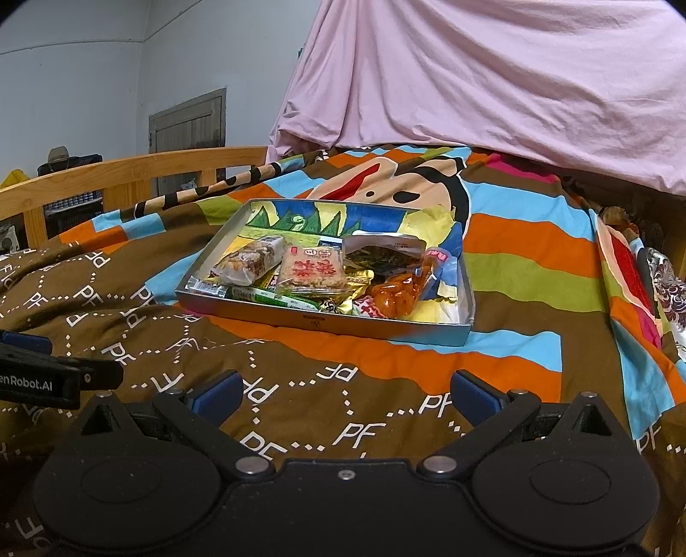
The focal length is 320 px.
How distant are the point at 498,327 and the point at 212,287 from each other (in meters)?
0.336

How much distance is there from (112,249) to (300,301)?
26.9 centimetres

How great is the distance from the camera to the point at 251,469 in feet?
0.173

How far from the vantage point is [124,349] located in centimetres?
25.9

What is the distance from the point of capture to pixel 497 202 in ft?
1.612

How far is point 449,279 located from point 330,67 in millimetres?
828

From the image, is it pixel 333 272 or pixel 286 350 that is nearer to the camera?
pixel 286 350

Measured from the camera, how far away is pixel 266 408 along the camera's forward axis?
232mm

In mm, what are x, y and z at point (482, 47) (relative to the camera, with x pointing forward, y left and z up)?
(528, -315, 578)

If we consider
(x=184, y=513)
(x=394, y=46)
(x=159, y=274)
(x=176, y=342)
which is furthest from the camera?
(x=394, y=46)

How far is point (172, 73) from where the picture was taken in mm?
1472

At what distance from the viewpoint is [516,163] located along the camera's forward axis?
56.1 cm

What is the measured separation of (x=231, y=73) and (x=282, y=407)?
1.667m

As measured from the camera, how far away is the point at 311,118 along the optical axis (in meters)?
0.808

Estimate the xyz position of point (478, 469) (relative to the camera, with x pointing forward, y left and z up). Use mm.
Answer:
(51, -25, -33)

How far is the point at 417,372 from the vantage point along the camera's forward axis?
0.277 metres

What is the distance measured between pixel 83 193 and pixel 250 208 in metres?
0.360

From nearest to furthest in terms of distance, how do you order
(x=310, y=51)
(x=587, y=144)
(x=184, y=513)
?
(x=184, y=513)
(x=587, y=144)
(x=310, y=51)

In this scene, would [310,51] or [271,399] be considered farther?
[310,51]

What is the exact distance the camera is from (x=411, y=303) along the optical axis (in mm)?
354

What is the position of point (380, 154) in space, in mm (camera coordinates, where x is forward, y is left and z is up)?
(681, -77, 323)

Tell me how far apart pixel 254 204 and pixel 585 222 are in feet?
1.921

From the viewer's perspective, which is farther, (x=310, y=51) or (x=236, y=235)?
(x=310, y=51)
